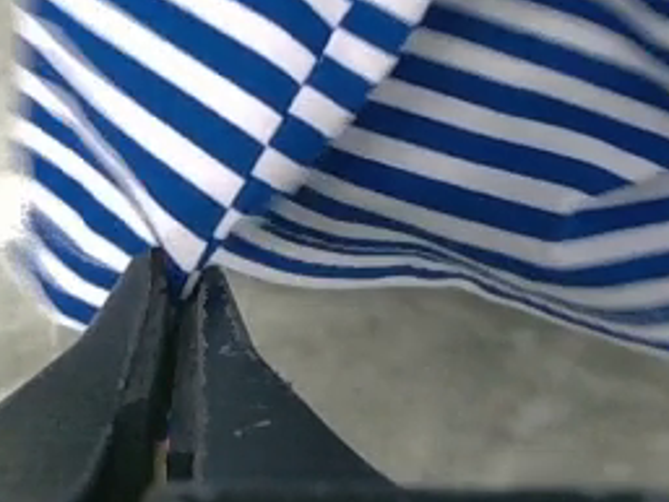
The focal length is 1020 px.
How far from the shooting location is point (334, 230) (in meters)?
0.19

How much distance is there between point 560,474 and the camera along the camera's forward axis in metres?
0.23

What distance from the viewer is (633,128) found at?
0.18m

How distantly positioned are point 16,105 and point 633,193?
0.395ft

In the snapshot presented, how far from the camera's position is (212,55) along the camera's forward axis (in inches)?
6.65

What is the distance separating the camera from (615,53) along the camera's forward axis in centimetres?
17.7

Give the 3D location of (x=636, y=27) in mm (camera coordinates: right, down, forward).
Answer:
(50, -38, 175)

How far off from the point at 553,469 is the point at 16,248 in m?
0.12

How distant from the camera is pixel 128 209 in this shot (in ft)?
0.57

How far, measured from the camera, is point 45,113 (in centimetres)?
18.4

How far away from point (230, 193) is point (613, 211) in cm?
7.1

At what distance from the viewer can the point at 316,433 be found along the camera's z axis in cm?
8.8

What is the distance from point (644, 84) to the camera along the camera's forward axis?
17.9 centimetres

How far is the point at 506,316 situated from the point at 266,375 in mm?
122

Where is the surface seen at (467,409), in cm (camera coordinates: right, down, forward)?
(2.8, 3.3, 22.4)

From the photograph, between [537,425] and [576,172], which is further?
[537,425]

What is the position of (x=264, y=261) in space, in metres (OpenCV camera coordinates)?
(-0.014, 0.002, 0.196)

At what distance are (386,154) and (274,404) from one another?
96 mm

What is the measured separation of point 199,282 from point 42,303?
9.5 centimetres
